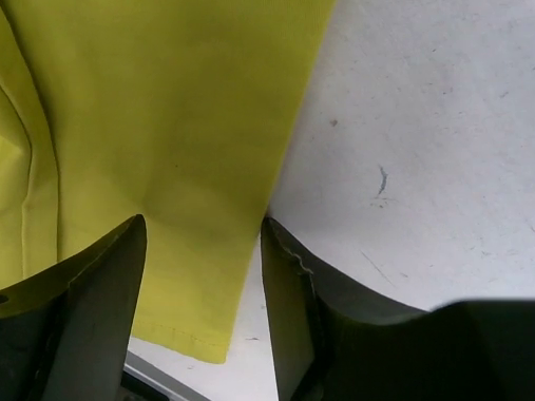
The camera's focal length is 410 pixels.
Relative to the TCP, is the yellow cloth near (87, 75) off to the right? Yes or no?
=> No
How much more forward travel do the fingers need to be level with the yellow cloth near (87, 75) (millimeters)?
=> Roughly 19 mm
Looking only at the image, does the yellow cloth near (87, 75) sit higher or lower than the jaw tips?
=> Higher
